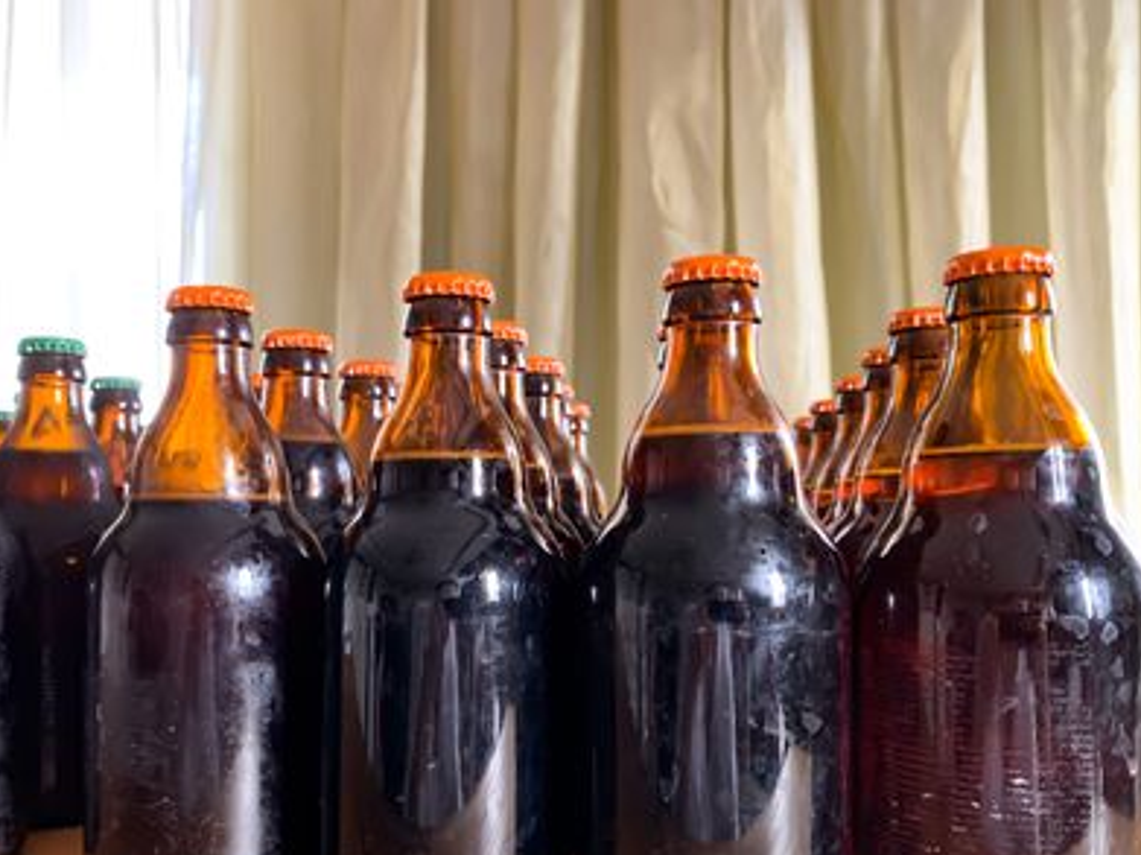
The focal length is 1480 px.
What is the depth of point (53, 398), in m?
0.562
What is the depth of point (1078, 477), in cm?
39.9
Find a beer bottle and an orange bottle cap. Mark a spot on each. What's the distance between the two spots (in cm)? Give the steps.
Beer bottle: at (713, 669), depth ≈ 39.9 cm
Orange bottle cap: at (710, 269), depth ≈ 42.2 cm
Difference across the image ≈ 11.1 cm
Depth difference = 42.2 − 39.9 = 2.3 cm
Straight-line distance = √(difference across the image² + depth difference²) = √(11.1² + 2.3²) = 11.3 cm
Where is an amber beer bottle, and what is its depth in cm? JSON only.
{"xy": [1008, 681], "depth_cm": 38.5}
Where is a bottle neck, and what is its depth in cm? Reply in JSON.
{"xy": [208, 421], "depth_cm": 47.0}
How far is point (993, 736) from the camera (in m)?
0.386
